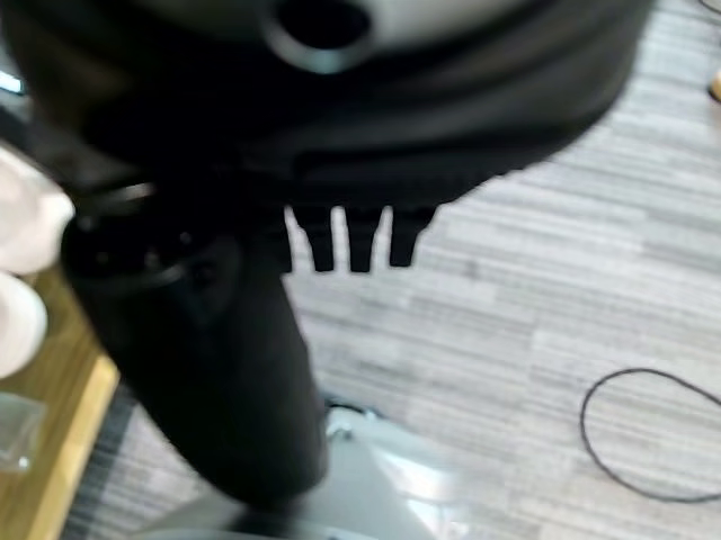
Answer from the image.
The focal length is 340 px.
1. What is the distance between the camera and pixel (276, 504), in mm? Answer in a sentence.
In camera coordinates, pixel (276, 504) has a depth of 90 mm.
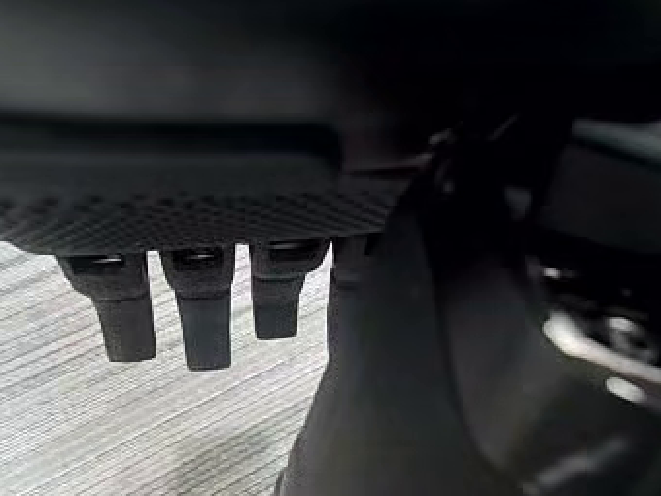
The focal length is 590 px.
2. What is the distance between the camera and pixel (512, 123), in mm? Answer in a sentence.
In camera coordinates, pixel (512, 123) has a depth of 65 mm.
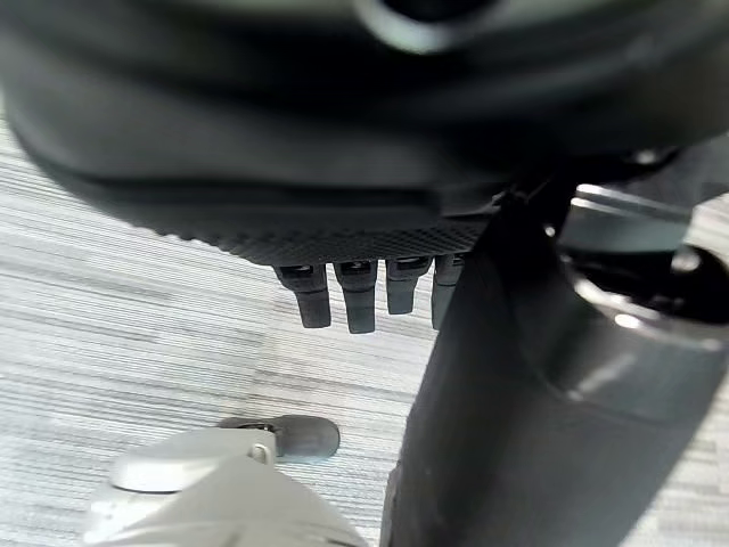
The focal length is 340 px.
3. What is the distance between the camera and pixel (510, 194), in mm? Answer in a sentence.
In camera coordinates, pixel (510, 194) has a depth of 62 mm.
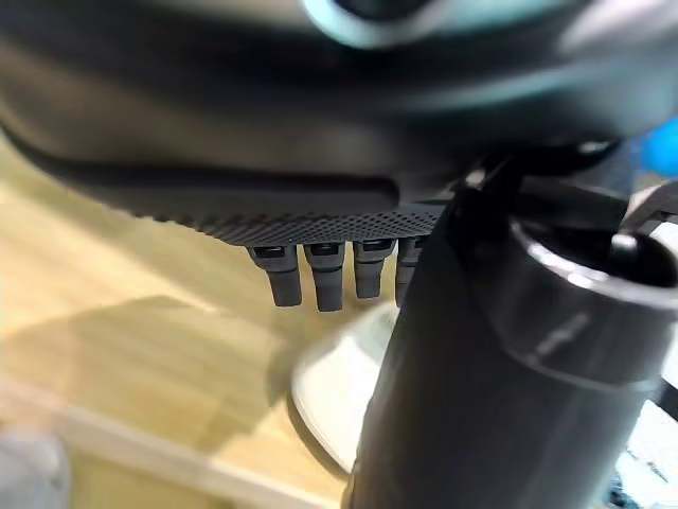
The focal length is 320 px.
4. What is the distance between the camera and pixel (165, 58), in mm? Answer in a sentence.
In camera coordinates, pixel (165, 58) has a depth of 43 mm.
